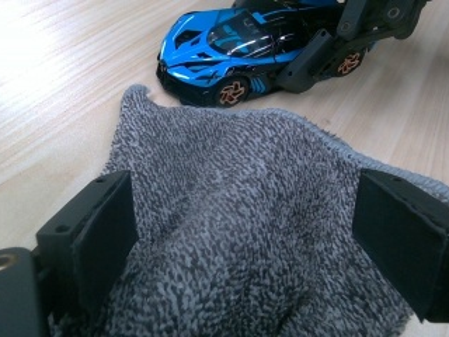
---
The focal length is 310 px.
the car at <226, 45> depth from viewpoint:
18.5 cm
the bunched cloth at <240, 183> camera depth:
11.0 cm
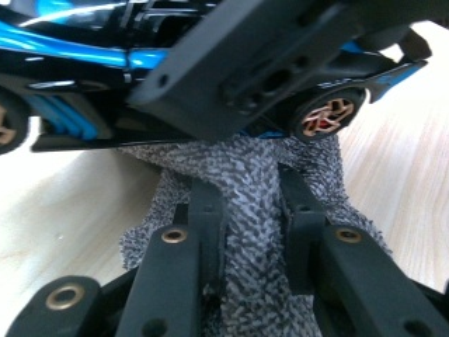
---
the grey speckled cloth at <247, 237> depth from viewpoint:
6.7 cm
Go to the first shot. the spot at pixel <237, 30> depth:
19.1 cm
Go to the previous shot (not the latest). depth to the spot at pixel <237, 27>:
19.2 cm
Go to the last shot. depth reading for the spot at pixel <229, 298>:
6.6 cm
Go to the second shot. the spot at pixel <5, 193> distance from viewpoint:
13.5 cm
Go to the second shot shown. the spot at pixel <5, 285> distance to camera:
11.5 cm
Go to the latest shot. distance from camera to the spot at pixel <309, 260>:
6.9 cm
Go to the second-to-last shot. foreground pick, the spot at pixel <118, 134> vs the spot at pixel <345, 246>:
The spot at pixel <345, 246>
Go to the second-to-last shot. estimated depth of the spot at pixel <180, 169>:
13.4 cm
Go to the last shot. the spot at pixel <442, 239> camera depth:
17.8 cm
